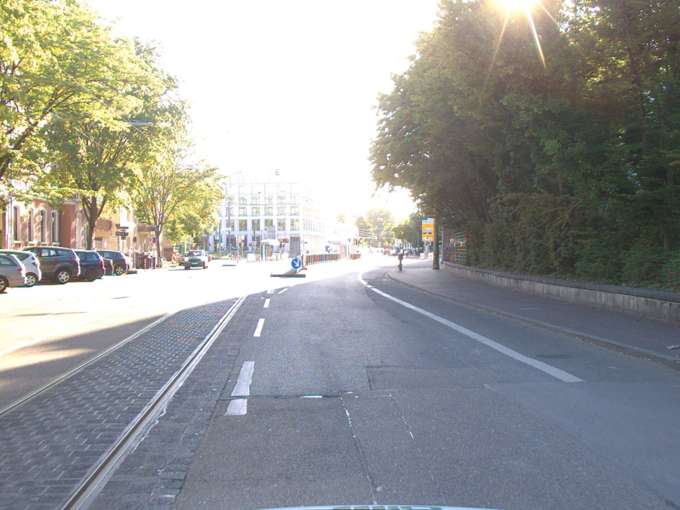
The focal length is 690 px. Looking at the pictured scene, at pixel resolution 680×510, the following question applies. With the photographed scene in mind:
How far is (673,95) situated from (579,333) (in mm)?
6050

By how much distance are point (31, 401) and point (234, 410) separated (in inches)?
91.7

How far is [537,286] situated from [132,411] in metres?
17.4

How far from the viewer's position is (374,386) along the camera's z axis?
804 cm

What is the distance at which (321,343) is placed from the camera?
11.5 meters

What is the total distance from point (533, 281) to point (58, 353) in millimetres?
15986

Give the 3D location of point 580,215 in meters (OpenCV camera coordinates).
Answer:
(6.97, -1.09, 19.77)

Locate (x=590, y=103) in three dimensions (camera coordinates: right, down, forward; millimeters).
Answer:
(5973, -3444, 16283)

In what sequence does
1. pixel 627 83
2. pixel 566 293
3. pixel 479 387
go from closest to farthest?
pixel 479 387 < pixel 627 83 < pixel 566 293

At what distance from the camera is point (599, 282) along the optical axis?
58.8ft

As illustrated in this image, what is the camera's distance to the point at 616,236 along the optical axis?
18768mm

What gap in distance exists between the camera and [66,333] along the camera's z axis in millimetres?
13335

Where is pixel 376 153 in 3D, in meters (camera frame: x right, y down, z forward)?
(1.76, -4.70, 33.24)

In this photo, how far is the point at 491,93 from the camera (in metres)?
16.4

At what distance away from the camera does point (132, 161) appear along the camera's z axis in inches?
1546

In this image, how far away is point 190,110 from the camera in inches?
1780

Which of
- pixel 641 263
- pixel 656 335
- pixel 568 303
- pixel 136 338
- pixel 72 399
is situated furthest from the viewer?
pixel 568 303

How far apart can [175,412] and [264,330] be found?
693 cm

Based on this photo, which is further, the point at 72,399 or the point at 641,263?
the point at 641,263

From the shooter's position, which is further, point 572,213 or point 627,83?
point 572,213

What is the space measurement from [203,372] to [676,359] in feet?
21.4

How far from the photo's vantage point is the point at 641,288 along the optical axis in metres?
15.0
